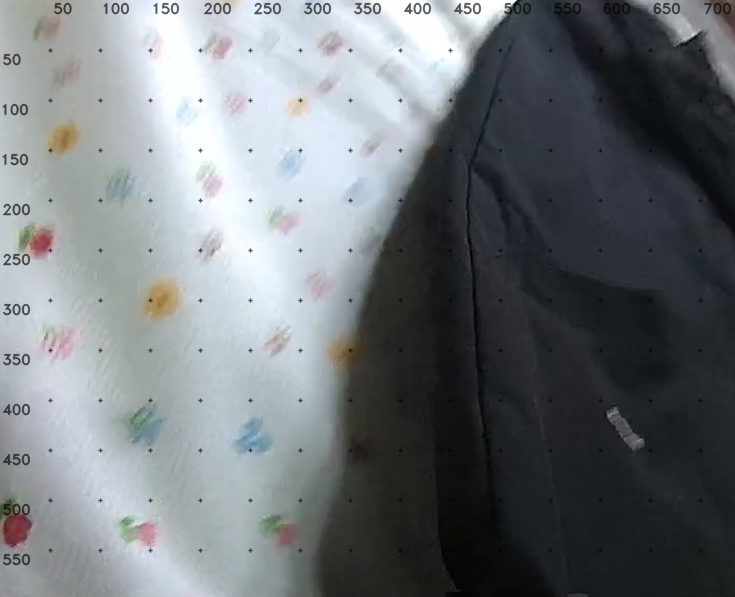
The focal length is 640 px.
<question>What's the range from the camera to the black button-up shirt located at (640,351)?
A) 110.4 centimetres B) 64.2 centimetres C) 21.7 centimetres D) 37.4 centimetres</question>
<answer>C)</answer>
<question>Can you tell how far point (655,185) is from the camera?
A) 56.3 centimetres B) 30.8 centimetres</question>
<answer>B)</answer>
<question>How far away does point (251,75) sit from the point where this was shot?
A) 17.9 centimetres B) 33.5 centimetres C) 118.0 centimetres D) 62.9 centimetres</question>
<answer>A)</answer>
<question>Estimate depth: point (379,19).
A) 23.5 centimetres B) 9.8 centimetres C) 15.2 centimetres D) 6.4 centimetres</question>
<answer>A)</answer>
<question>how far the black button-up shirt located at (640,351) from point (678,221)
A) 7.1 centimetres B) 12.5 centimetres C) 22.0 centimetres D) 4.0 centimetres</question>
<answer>B)</answer>
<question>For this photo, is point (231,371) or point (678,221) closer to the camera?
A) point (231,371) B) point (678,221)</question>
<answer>A)</answer>
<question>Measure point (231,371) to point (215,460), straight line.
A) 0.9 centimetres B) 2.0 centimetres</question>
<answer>B)</answer>
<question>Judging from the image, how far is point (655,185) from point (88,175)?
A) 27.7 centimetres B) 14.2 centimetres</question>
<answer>A)</answer>
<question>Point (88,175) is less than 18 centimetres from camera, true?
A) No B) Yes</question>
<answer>B)</answer>
